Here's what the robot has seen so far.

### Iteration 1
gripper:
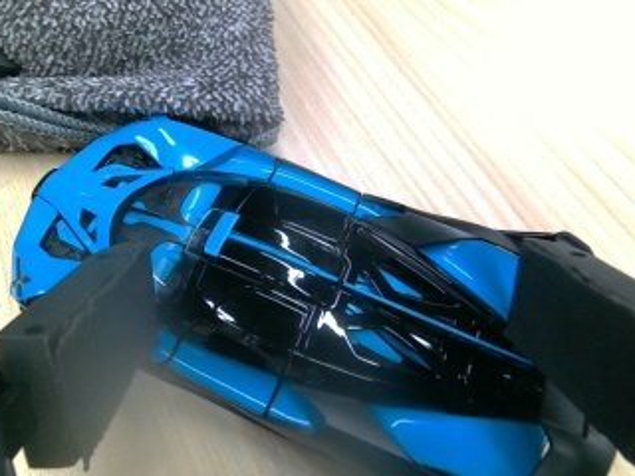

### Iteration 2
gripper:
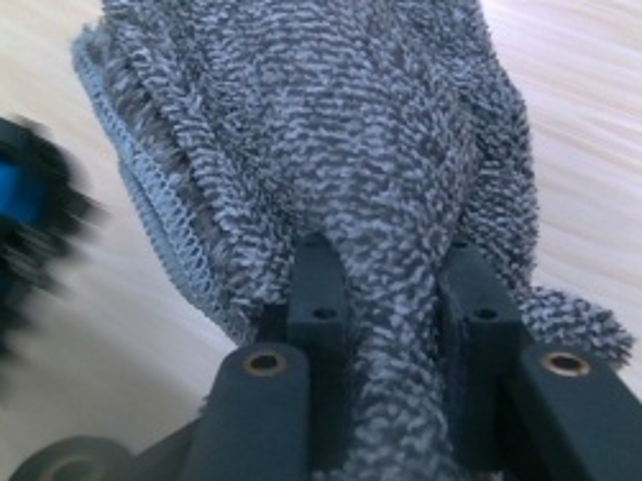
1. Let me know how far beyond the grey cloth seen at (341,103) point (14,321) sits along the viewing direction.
2.5 centimeters.
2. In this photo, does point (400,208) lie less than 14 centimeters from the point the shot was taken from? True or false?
True.
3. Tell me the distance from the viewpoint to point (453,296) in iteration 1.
9.0 centimeters.
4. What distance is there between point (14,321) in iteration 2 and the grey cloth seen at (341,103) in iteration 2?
9.3 centimeters.
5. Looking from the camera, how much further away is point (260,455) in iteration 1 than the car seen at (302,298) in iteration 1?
2.3 centimeters.
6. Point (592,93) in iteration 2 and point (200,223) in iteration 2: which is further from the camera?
Point (592,93) in iteration 2.
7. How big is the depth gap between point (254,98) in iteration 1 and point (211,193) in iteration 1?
3.0 centimeters.
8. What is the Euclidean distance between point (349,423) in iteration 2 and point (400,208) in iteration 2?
3.6 centimeters.
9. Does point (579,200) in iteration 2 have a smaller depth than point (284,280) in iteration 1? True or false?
False.
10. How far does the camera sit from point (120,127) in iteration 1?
11.9 centimeters.
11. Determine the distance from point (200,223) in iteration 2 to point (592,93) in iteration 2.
25.1 centimeters.
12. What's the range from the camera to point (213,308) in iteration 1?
8.5 centimeters.
